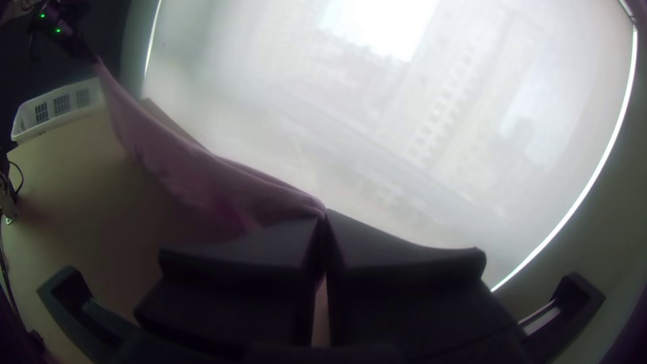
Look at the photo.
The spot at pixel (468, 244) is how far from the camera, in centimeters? About 58.4 centimetres
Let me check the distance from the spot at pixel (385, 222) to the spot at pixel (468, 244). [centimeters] About 29.1 centimetres
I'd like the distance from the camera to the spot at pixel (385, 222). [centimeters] About 67.1 centimetres
